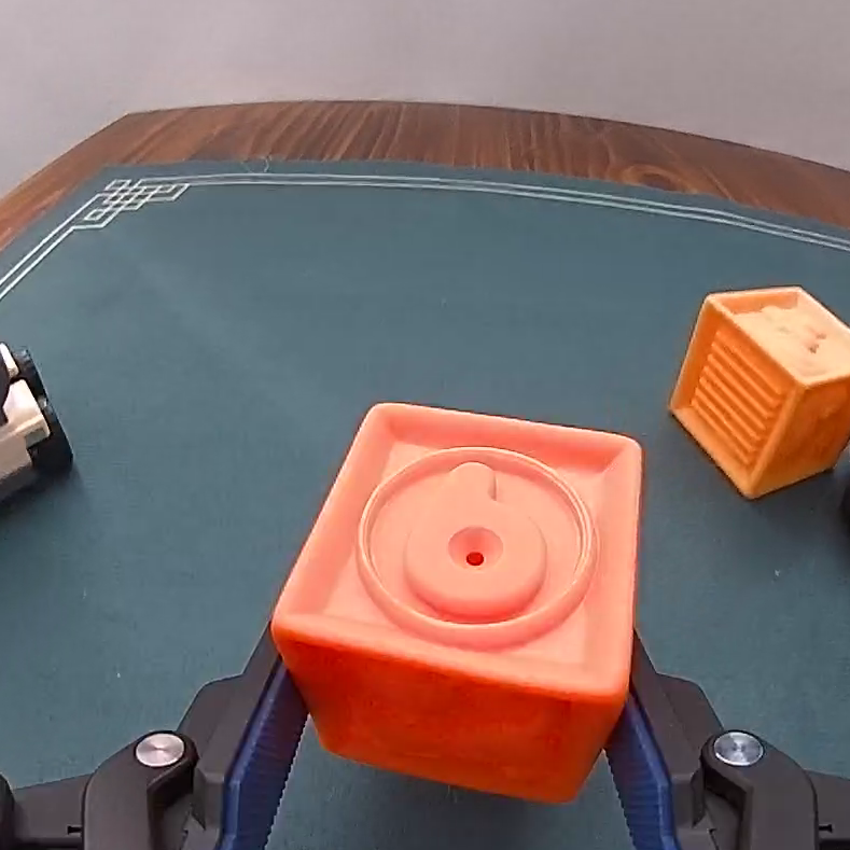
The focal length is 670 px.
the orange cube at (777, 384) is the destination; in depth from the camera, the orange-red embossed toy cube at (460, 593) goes farther
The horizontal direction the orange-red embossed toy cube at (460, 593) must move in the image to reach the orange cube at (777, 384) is right.
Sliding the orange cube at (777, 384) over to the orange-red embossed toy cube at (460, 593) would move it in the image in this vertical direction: down.
